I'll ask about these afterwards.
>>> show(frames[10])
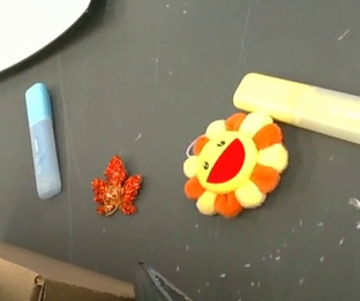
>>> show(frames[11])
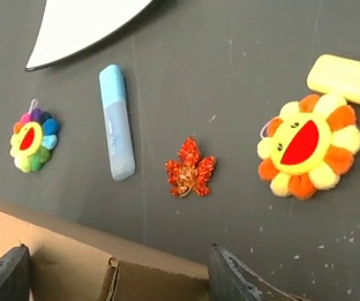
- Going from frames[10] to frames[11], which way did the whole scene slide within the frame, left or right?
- Right.
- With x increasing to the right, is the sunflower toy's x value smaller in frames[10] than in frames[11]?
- Yes.
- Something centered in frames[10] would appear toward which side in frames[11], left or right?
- Right.
